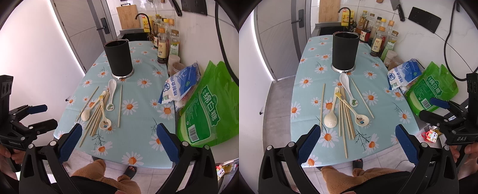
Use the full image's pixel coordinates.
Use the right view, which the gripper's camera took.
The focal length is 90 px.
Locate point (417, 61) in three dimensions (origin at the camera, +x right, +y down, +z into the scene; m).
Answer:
(0.264, -0.173, 0.333)

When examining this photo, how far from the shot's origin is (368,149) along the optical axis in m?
0.252

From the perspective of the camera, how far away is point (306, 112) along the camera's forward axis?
0.901ft

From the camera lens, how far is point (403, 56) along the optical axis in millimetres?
422

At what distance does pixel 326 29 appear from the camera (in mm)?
867

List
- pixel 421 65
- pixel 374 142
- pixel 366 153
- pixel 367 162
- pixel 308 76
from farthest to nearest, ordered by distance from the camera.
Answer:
pixel 367 162 → pixel 308 76 → pixel 421 65 → pixel 374 142 → pixel 366 153

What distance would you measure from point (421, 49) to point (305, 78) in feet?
1.761

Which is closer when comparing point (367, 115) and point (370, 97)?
point (367, 115)

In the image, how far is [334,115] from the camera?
0.918ft

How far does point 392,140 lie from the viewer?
27.9cm

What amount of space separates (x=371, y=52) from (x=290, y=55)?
1339 mm

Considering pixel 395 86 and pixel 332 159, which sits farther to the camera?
pixel 395 86

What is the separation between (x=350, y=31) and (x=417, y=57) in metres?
0.779

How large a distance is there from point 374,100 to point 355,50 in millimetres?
215

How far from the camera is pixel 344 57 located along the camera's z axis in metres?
0.341

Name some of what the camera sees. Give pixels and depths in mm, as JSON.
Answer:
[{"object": "black holder", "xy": [345, 51], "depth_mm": 317}, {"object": "cartoon spoon", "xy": [358, 116], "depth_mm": 300}, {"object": "worktop", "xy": [377, 95], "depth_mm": 369}, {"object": "bundled chopsticks", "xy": [345, 114], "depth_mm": 298}]

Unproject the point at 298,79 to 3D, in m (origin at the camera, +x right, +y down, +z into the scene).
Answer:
(-0.268, -0.091, 0.341)

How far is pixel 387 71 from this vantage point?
18.45 inches
